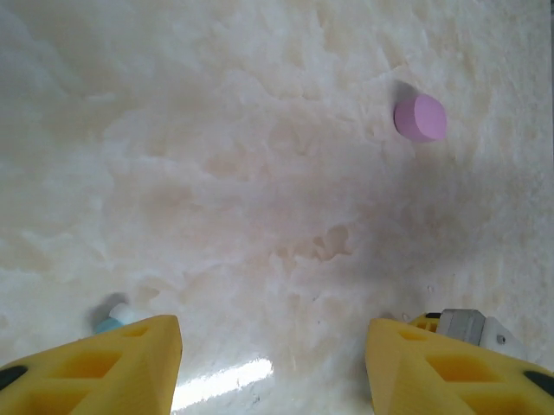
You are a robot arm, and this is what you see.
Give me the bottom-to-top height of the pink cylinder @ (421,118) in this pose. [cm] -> 2.4
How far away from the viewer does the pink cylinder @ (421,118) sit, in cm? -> 31.6
